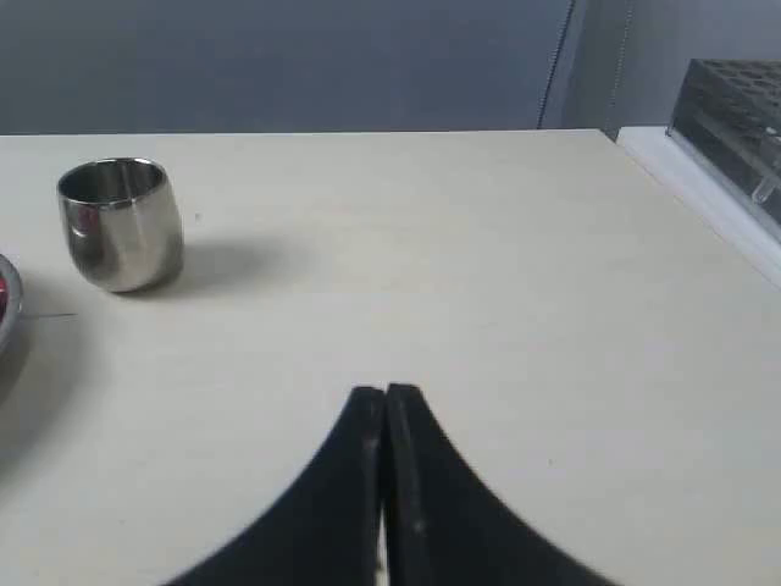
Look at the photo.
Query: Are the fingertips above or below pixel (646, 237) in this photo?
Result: below
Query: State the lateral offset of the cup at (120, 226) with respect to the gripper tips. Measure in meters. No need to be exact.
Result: left: 0.17 m
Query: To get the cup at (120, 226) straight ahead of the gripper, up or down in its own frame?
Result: down
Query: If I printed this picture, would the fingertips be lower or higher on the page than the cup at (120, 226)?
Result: lower
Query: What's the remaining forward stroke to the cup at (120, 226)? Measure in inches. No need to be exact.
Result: about 11 in
